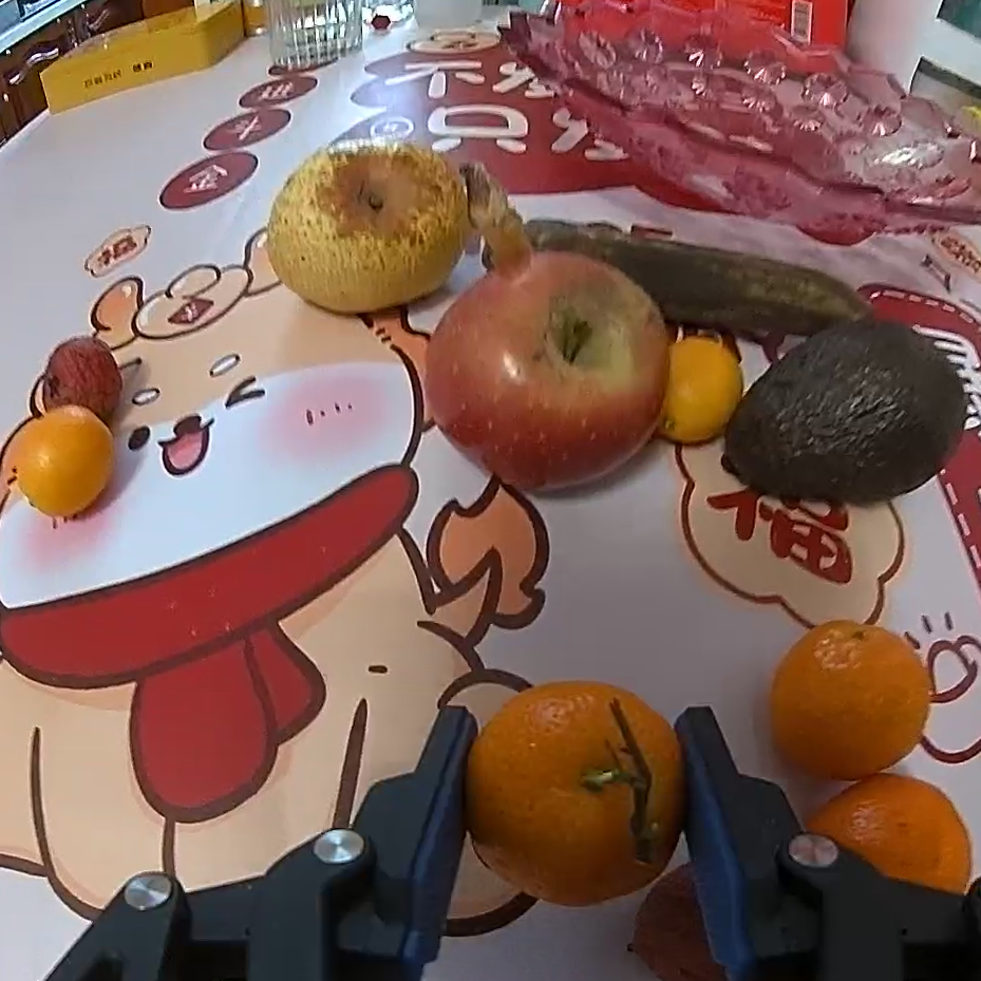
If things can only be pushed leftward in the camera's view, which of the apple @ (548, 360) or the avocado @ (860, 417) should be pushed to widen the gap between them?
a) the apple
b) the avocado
a) the apple

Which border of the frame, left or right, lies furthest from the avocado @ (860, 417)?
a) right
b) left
b) left

